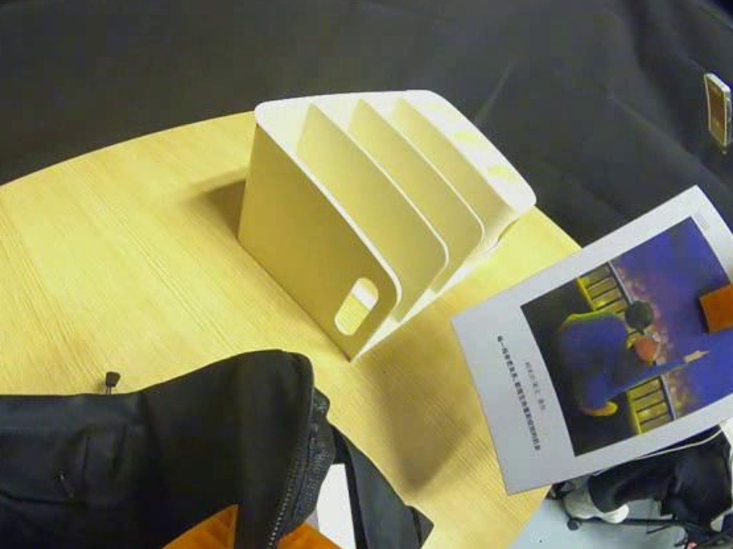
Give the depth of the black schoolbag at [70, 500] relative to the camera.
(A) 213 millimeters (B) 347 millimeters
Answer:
A
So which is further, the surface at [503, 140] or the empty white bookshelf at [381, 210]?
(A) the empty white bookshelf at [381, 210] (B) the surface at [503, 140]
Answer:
B
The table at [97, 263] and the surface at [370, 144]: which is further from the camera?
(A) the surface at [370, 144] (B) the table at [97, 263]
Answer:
A
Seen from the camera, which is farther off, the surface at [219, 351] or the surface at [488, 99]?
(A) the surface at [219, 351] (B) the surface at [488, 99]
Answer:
B
